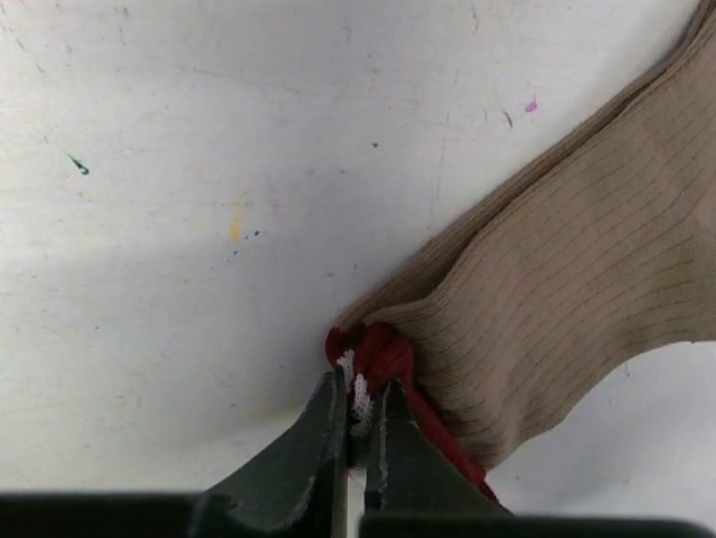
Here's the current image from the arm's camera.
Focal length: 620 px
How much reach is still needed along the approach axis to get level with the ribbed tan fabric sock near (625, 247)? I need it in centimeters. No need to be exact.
4 centimeters in the pointing direction.
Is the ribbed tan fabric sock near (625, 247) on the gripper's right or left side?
For the ribbed tan fabric sock near (625, 247), it's right.
